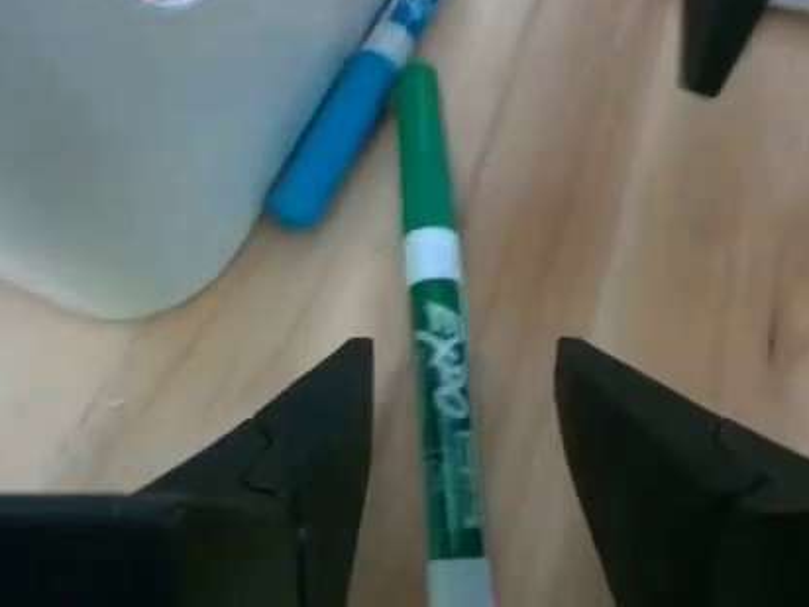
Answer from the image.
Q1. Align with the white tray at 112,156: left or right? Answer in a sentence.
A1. I'm going with left.

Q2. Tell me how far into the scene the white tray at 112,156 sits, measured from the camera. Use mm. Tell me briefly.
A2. Somewhere near 93 millimetres.

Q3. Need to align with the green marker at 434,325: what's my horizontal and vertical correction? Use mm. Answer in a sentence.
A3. It needs 6 millimetres left and 2 millimetres up.

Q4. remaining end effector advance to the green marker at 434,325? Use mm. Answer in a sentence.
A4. I'd say 13 millimetres.

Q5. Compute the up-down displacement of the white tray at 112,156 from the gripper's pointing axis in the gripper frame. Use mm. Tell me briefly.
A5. Target offset 38 millimetres up.

